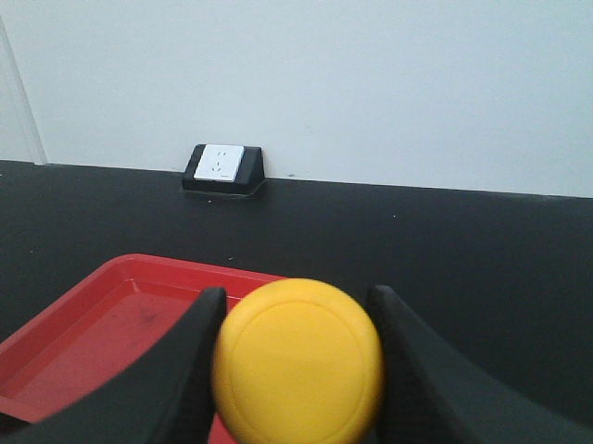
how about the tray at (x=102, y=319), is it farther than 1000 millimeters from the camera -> No
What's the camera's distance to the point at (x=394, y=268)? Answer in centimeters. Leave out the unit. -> 63.9
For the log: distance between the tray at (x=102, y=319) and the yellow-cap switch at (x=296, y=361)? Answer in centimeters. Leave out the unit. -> 54.2
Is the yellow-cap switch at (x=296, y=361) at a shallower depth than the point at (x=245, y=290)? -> Yes
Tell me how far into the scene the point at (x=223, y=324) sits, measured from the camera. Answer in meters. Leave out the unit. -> 0.108
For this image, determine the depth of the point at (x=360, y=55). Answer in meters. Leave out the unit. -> 0.798
